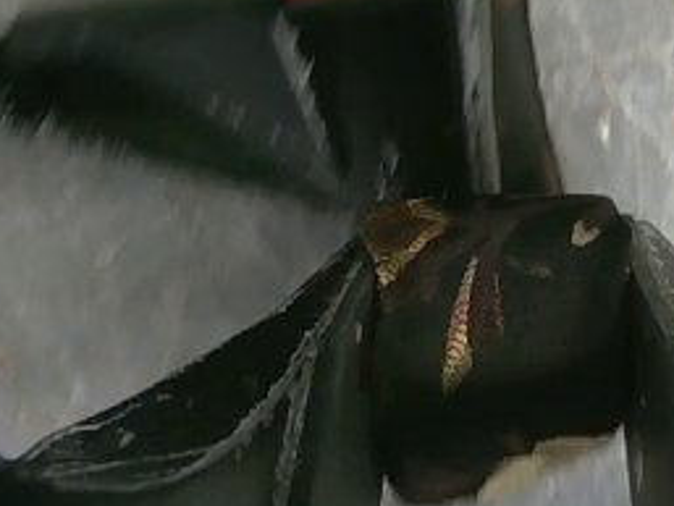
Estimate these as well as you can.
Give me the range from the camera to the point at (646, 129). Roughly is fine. Approximately 18cm.
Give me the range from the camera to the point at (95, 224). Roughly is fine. Approximately 21cm.
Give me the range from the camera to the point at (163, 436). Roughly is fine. Approximately 8cm.
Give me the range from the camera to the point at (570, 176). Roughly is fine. Approximately 19cm.
